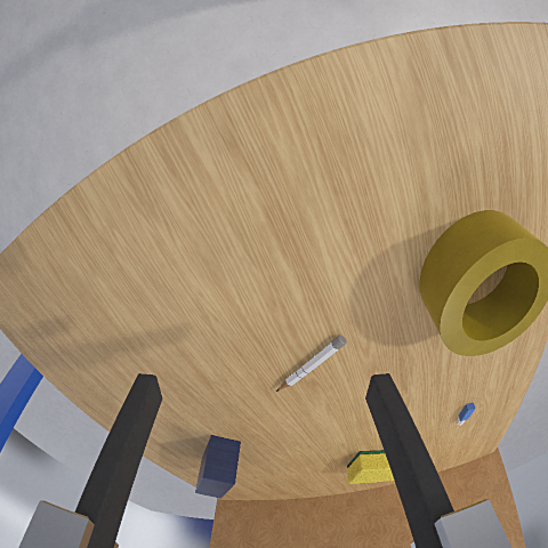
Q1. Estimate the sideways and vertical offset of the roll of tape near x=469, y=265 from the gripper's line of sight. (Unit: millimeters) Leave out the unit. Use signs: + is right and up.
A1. (134, 49)

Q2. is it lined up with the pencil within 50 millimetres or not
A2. No

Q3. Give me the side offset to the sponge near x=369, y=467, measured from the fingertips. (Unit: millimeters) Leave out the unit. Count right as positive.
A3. 165

